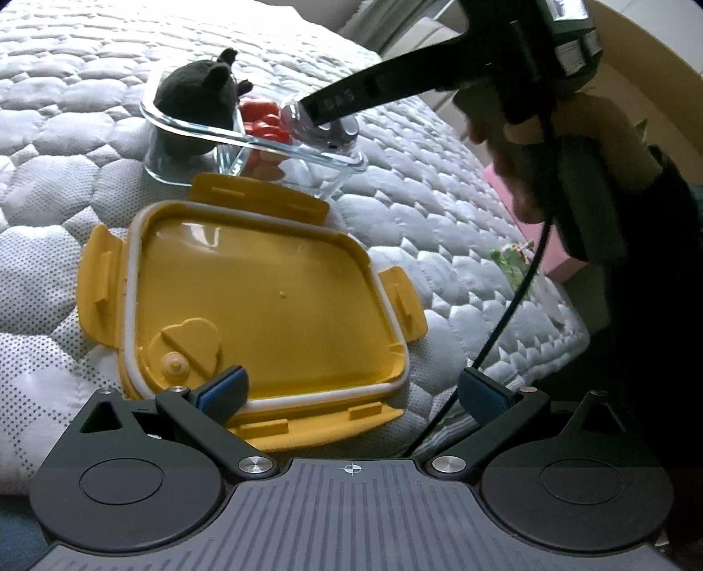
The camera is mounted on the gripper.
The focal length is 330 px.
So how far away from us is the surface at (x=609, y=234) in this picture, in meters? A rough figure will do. about 0.12m
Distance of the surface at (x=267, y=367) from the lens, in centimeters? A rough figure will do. about 17cm
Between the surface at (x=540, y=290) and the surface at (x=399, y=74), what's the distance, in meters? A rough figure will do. about 0.53m
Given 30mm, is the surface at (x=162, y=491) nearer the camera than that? no
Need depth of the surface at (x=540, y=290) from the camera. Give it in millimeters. about 528mm
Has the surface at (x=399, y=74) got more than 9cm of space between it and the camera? yes
